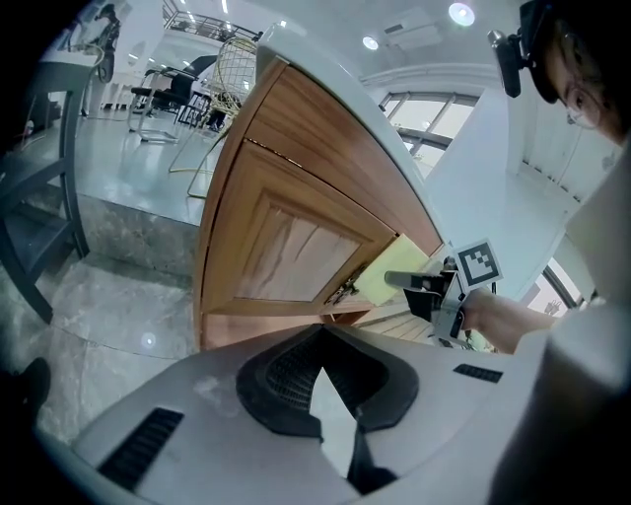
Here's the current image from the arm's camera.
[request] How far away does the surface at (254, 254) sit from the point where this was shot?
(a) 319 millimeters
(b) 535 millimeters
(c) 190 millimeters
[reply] c
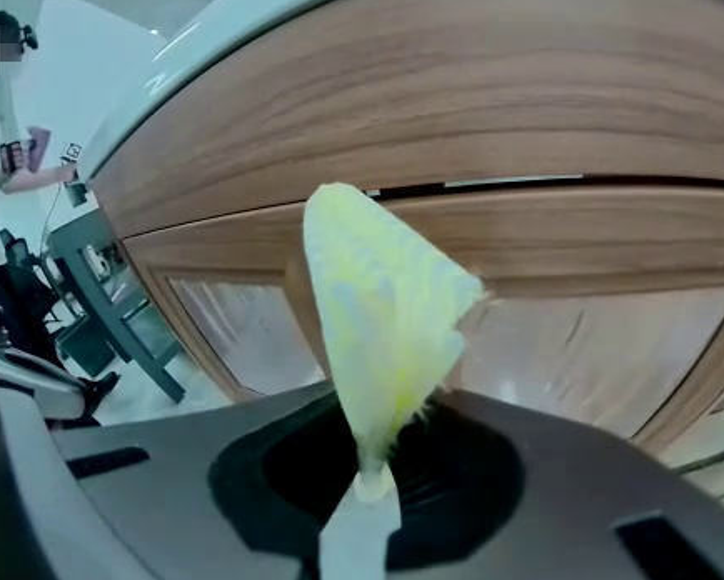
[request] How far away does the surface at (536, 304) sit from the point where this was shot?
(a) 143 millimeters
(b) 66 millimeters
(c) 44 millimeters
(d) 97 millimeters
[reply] d
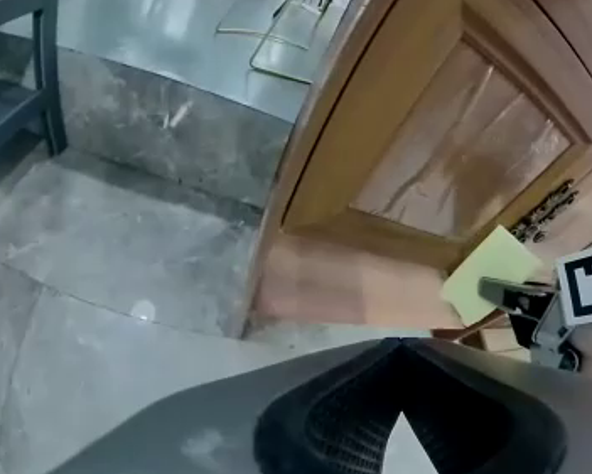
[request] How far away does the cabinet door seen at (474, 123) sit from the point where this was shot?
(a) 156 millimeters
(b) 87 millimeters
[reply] a
